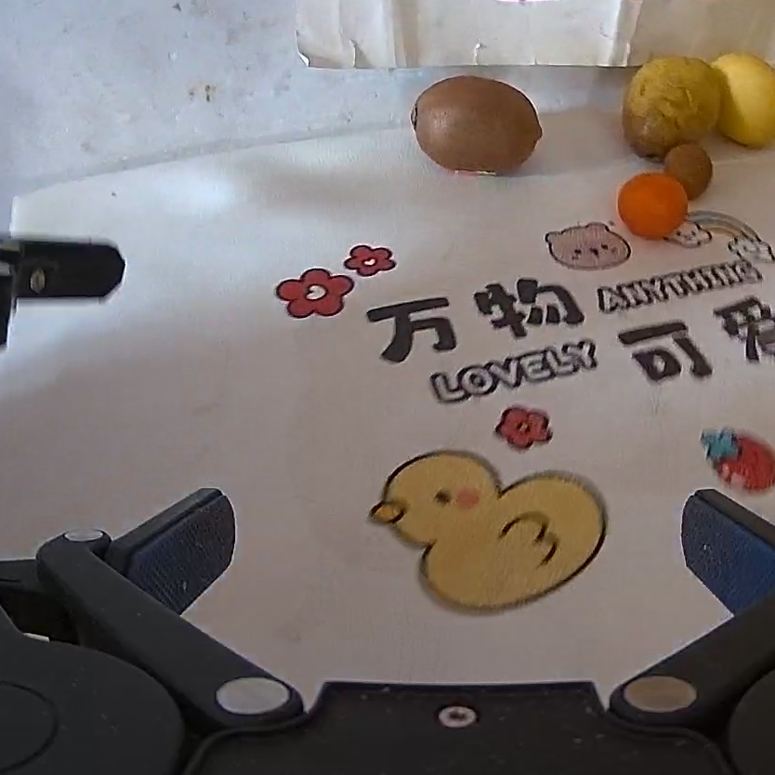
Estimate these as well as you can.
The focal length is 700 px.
Query: If the camera were centred on the lemon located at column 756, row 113 and should pan to centre the kiwi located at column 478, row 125, which pan direction would be an error, left or right?
Result: right
Query: Which side of the kiwi needs a block so the lemon can't slide sideways into it, left or right, from the camera's view?
Result: right
Query: Which half of the picture (left or right) would you mask so that the brownish-green round fruit located at column 689, row 164 disappears?
Result: right
